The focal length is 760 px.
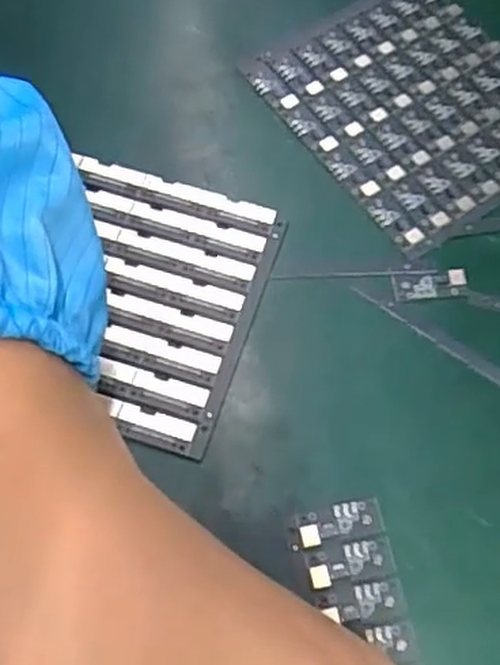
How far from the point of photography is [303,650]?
161mm

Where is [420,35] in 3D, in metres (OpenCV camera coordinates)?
(0.070, -0.121, 0.312)

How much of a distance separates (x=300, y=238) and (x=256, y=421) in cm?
7.1

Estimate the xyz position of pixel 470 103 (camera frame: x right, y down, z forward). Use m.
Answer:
(0.086, -0.089, 0.297)

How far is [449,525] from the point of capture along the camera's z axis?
0.759 feet

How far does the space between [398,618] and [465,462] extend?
53 mm

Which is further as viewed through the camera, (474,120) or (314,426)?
(474,120)

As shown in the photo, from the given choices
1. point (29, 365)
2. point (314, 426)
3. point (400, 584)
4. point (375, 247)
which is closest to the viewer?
point (29, 365)

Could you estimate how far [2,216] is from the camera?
18.6cm

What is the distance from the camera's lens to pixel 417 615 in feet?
0.728

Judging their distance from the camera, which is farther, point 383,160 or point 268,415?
point 383,160

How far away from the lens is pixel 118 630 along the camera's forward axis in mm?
152

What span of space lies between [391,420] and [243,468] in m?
0.051

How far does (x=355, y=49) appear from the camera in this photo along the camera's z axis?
12.17 inches

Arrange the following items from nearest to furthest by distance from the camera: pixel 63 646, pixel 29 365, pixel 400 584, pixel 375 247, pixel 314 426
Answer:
pixel 63 646, pixel 29 365, pixel 400 584, pixel 314 426, pixel 375 247

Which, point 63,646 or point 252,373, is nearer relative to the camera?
point 63,646

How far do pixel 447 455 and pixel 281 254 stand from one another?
8.9 centimetres

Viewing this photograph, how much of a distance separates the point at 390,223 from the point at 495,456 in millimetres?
91

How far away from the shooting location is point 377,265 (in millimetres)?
269

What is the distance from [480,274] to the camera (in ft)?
0.882

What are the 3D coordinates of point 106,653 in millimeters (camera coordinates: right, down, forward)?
(-29, 64, 151)

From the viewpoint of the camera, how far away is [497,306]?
0.264 metres
